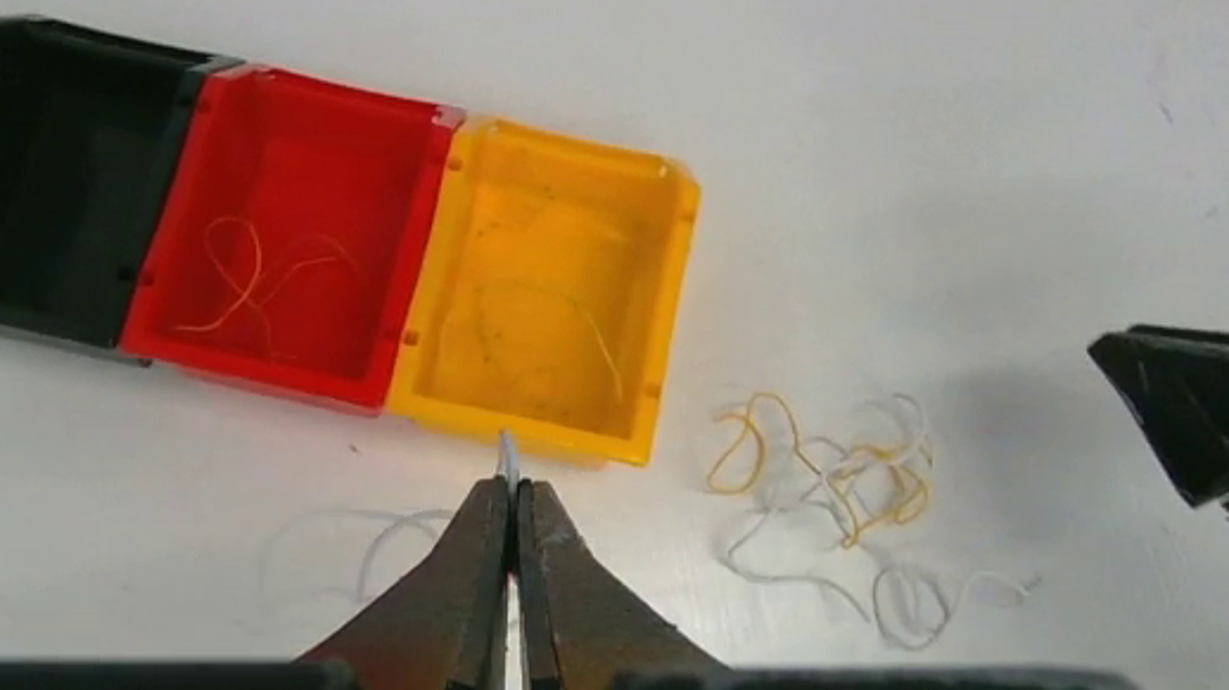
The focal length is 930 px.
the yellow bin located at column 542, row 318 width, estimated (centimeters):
11.6
